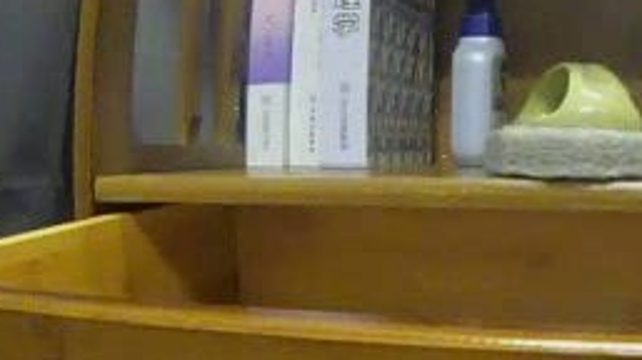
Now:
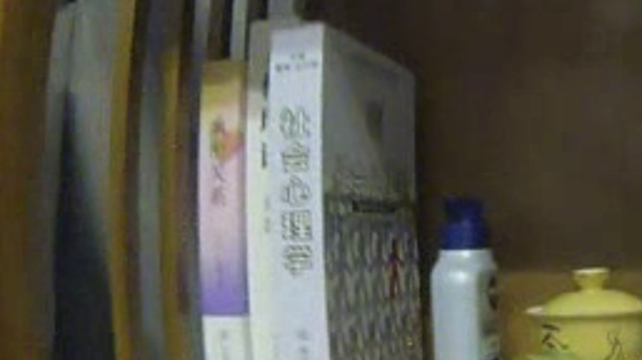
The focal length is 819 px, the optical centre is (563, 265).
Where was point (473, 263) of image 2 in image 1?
[488, 47]
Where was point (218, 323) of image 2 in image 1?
[261, 90]
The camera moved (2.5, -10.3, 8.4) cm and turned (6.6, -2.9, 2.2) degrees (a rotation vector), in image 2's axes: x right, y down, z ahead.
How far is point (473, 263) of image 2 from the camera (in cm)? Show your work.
In image 1: (488, 47)
Lens distortion: too large to triangulate
Estimated depth ≈ 49.1 cm
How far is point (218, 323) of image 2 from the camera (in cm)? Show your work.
In image 1: (261, 90)
Lens distortion: too large to triangulate
Estimated depth ≈ 45.6 cm
